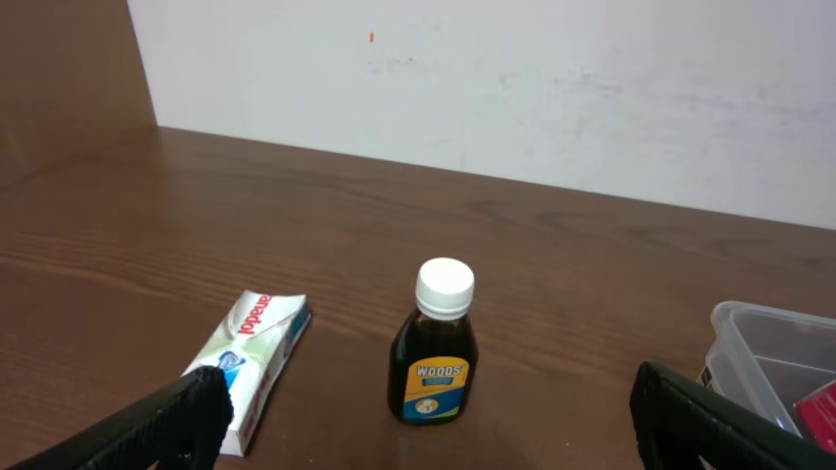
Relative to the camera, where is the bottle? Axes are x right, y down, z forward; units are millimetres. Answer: 6, 64, 232
